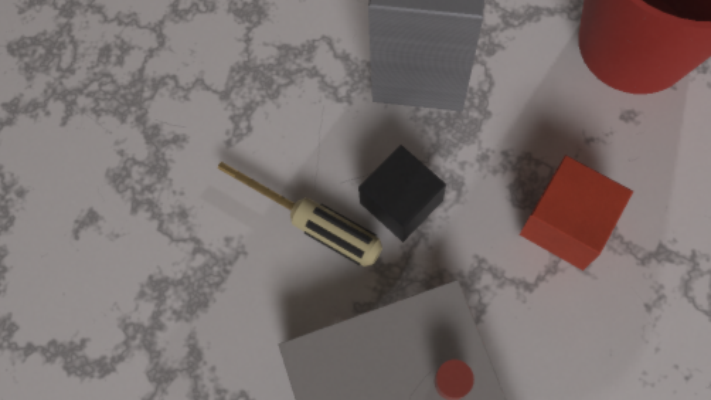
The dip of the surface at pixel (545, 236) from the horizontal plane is 90°.
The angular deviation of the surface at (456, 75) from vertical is 0°.
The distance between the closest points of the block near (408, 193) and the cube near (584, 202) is 3.9 cm.
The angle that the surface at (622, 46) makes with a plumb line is 8°.
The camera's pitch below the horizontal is 73°.
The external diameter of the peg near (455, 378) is 1.5 cm.
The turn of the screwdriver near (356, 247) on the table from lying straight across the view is 31°.
